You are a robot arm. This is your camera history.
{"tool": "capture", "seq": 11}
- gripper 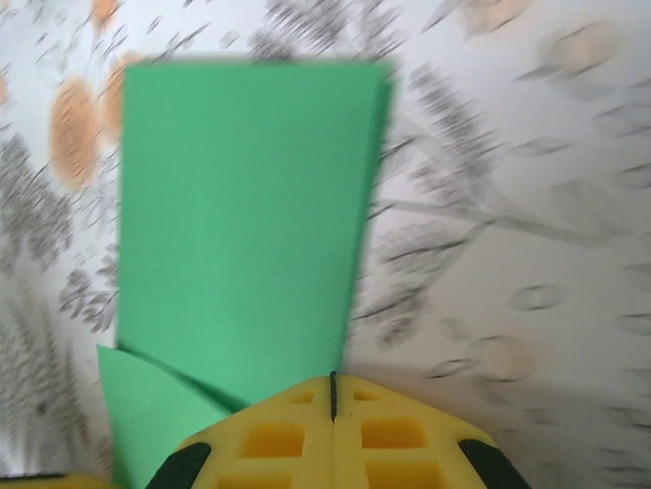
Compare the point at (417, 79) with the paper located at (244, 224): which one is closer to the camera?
the point at (417, 79)
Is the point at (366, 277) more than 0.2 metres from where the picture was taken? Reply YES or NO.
NO
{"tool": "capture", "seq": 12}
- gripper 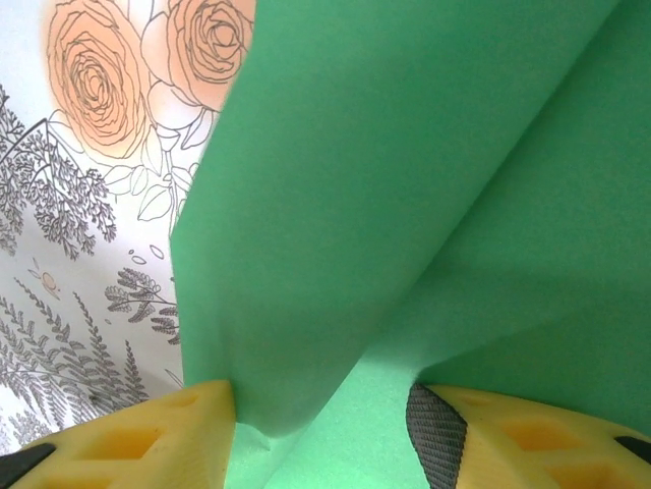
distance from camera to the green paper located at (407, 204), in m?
about 0.067 metres
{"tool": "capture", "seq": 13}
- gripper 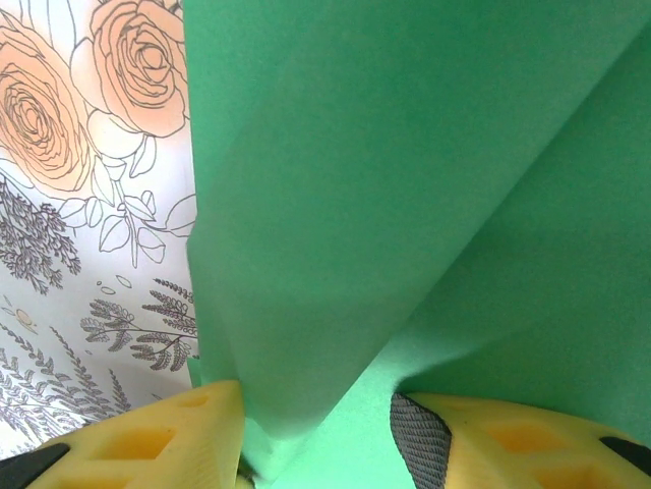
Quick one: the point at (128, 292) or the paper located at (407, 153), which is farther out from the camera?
the point at (128, 292)
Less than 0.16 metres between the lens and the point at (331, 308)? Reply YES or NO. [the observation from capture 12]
YES
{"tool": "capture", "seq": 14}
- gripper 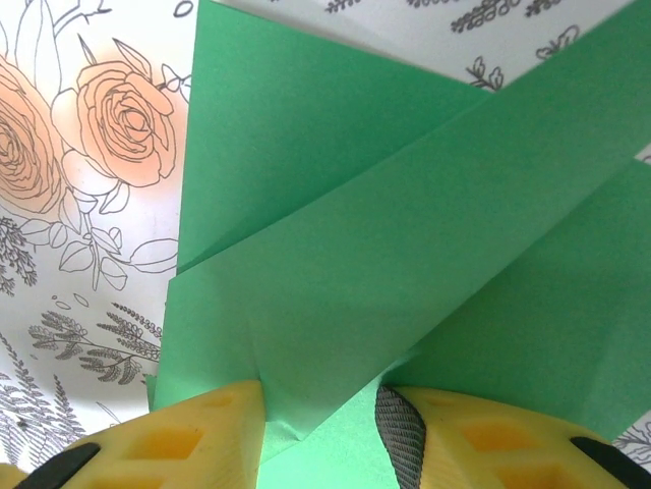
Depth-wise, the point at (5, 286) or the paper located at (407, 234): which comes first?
the paper located at (407, 234)
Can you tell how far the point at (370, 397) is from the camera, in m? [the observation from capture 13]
about 0.092 metres
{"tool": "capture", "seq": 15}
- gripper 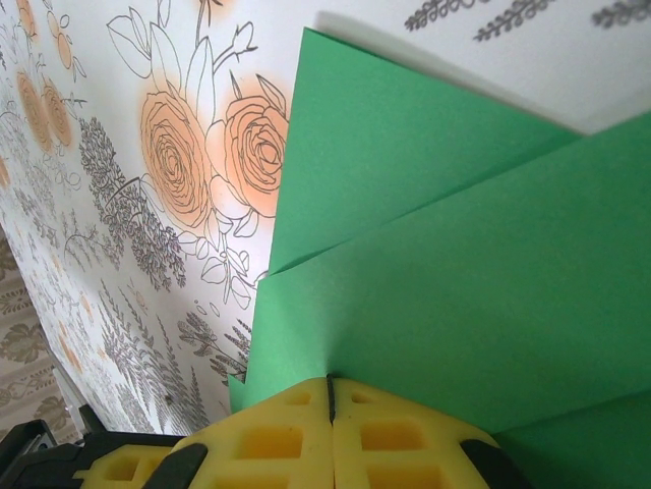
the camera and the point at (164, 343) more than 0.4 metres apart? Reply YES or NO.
NO
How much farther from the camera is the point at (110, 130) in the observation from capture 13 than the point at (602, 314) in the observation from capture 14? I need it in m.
0.024 metres
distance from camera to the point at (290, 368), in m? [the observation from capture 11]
about 0.103 metres
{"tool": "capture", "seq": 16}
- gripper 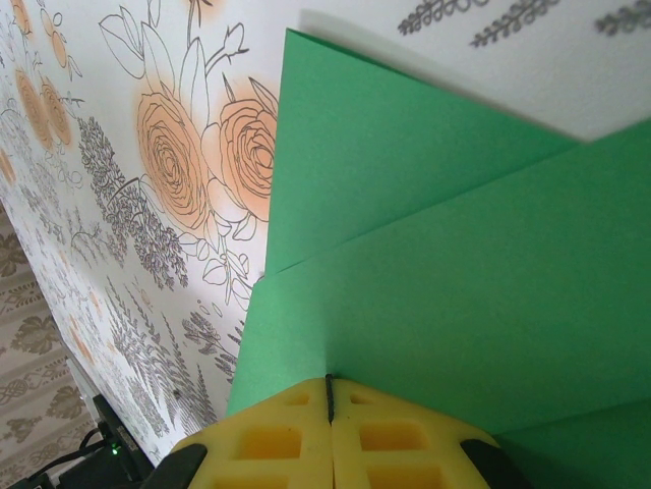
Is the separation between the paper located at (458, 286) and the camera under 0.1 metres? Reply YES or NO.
YES
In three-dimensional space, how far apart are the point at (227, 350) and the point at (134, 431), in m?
about 0.334 metres
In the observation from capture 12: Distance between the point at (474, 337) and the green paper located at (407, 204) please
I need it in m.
about 0.029 metres
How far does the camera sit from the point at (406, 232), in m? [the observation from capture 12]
about 0.069 metres
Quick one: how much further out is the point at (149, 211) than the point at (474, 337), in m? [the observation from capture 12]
about 0.036 metres
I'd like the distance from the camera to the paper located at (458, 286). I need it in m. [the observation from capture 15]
about 0.060 metres
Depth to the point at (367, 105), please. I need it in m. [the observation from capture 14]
about 0.063 metres
